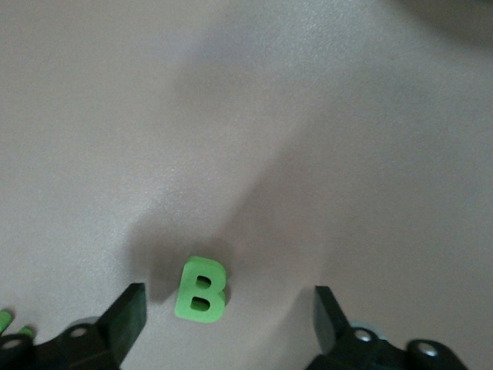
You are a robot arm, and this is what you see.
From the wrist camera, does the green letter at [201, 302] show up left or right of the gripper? Hmm, left.
